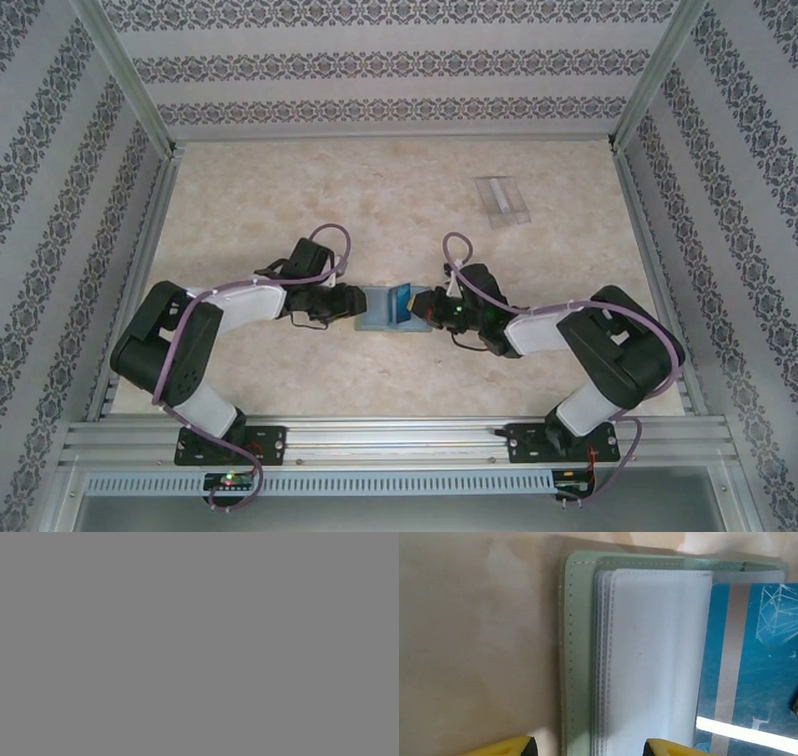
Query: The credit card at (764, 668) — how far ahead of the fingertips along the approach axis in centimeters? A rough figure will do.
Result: 4 centimeters
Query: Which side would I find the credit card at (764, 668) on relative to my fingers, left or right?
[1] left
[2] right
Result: 2
